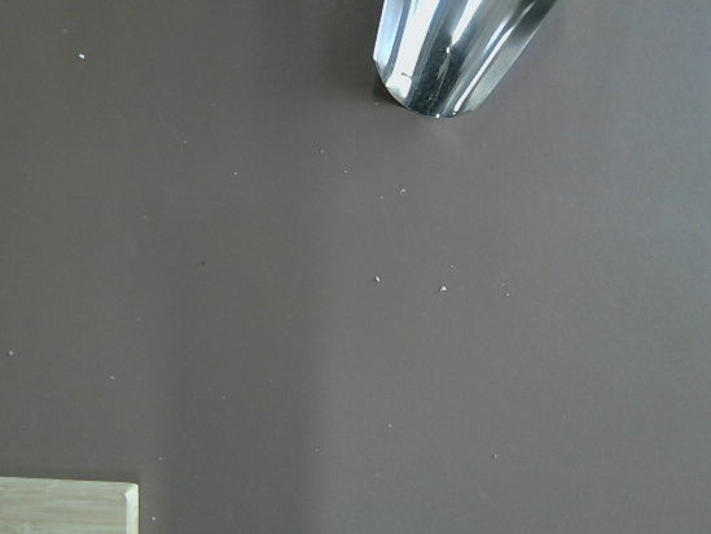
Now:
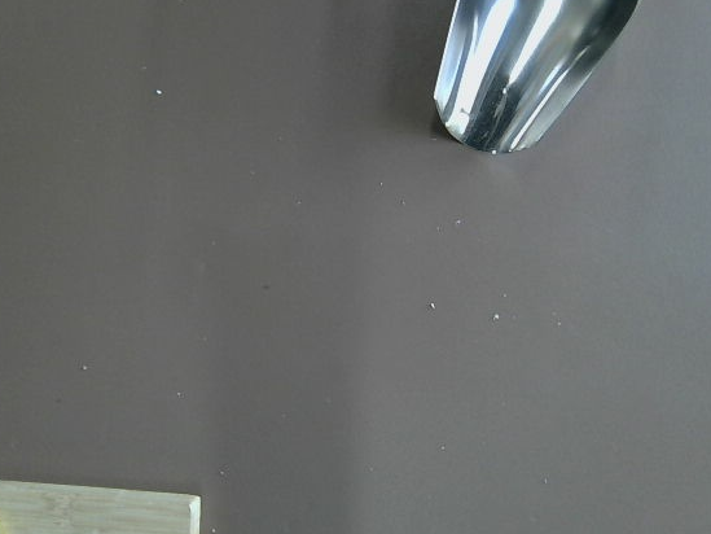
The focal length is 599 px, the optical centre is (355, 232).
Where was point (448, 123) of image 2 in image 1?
[389, 85]
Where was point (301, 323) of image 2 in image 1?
[239, 300]
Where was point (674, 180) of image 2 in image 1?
[624, 143]
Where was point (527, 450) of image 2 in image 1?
[477, 425]
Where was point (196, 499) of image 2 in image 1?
[133, 487]
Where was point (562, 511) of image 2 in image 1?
[513, 486]
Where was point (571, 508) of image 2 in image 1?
[522, 483]
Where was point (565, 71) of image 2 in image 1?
[510, 28]
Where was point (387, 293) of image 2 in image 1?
[330, 267]
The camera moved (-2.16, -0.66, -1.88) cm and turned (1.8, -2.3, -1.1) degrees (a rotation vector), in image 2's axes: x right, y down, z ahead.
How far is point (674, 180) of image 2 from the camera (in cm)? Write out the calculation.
Same point in image 1: (624, 143)
Lens distortion: small
With the camera's turn undone = (624, 143) rotated by (-1.8, 2.3, 1.1) degrees = (654, 166)
Shift in x = 654 - 674 = -20 px
Pixels from centre = 654 - 355 = 299 px
Depth = (focal length * move right - pixels from centre * move ahead) / shift = (599 * (-2.16) - 299 * (-1.88)) / (-20) = (-1293.84 - (-562.12)) / (-20) = -731.72 / (-20) = 36.6 cm
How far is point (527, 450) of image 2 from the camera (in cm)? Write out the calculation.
Same point in image 1: (477, 425)
Lens distortion: small
With the camera's turn undone = (477, 425) rotated by (-1.8, 2.3, 1.1) degrees = (500, 450)
Shift in x = 500 - 527 = -27 px
Pixels from centre = 500 - 355 = 145 px
Depth = (focal length * move right - pixels from centre * move ahead) / shift = (599 * (-2.16) - 145 * (-1.88)) / (-27) = (-1293.84 - (-272.6)) / (-27) = -1021.24 / (-27) = 37.8 cm
